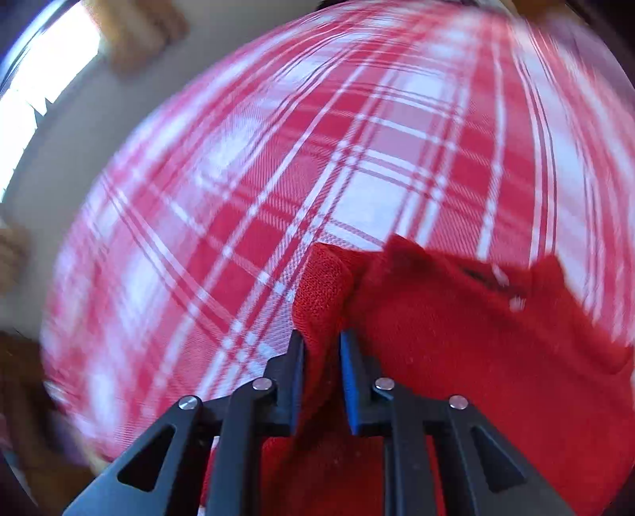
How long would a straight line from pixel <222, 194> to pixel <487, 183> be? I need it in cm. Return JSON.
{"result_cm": 22}
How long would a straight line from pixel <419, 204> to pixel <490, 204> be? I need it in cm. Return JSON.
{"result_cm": 6}
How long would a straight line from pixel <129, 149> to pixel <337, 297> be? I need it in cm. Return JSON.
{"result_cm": 51}
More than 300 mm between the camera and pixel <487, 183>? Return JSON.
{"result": false}
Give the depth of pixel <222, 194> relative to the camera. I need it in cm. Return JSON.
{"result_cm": 20}
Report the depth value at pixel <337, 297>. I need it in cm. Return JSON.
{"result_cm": 13}
